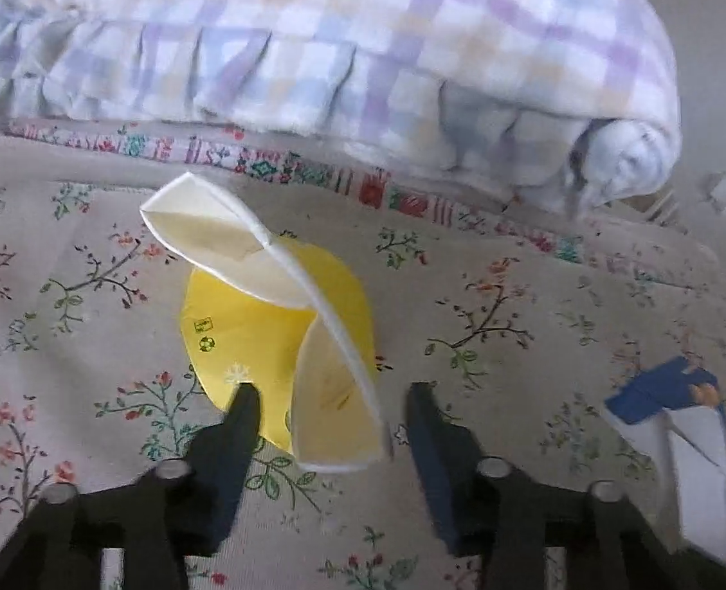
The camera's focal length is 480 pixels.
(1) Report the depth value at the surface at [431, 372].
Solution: 7.3 in
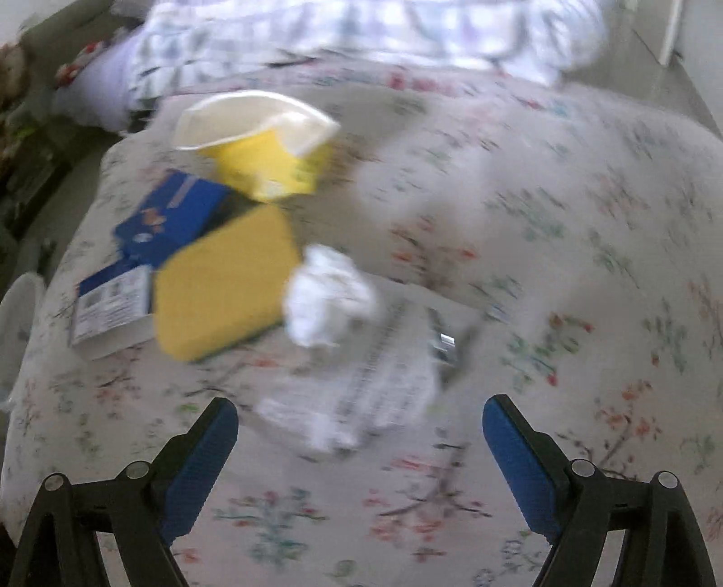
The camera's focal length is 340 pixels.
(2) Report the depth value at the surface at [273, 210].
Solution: 6.8 in
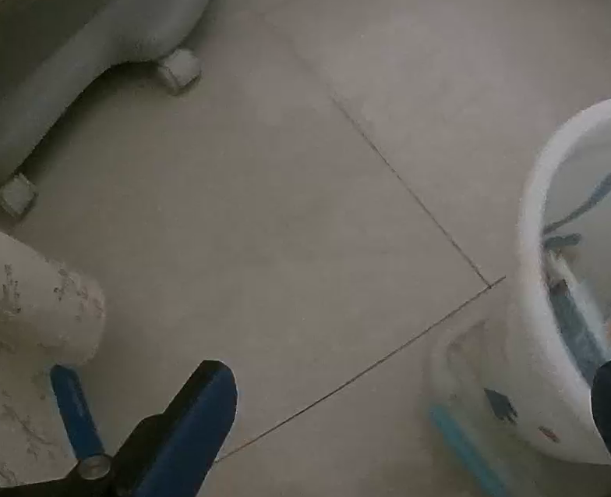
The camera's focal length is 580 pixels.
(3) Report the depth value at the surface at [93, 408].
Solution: 20.0 in
